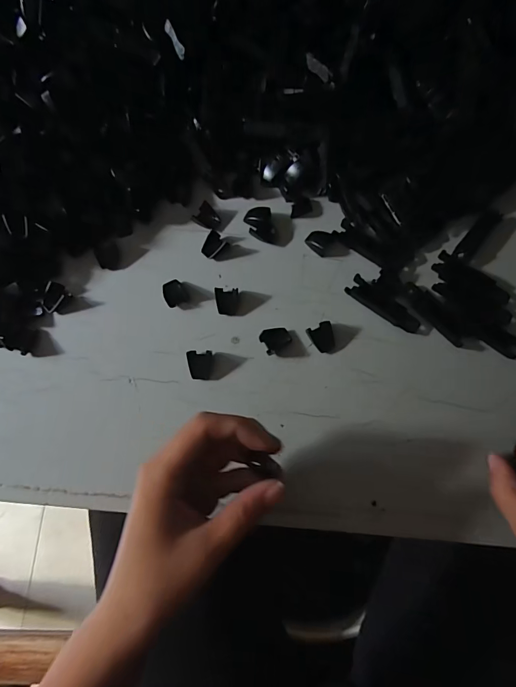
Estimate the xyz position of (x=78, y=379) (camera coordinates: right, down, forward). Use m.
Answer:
(-0.142, 0.028, 0.304)

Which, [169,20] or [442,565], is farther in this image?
[442,565]

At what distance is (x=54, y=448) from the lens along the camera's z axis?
29.2 centimetres

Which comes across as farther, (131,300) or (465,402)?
(131,300)

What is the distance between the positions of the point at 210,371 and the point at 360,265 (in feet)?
0.512

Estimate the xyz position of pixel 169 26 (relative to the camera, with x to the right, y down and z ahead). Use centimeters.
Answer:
(-7.6, -27.5, 33.3)

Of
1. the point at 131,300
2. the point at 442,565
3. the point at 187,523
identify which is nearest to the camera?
the point at 187,523

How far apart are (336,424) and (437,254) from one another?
0.171 m

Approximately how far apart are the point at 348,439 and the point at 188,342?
0.146 meters

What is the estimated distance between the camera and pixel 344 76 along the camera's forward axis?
0.350m

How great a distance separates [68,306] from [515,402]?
36.2 cm

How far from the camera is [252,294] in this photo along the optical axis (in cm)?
32.4

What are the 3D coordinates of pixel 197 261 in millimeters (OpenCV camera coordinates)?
(-53, -72, 335)

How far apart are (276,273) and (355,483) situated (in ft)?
0.592

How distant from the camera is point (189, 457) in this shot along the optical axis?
20.6 cm

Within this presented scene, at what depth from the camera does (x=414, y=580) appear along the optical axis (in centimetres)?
39.1

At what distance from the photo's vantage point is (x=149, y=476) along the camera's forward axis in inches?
8.04

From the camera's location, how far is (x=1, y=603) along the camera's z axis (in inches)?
29.91

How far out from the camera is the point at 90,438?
0.967 ft

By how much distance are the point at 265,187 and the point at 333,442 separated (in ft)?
0.770

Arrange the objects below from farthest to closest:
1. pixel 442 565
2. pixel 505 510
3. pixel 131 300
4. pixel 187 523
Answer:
pixel 442 565 > pixel 131 300 > pixel 505 510 > pixel 187 523

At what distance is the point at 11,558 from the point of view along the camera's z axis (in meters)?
0.790

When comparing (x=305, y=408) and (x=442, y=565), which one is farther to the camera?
(x=442, y=565)
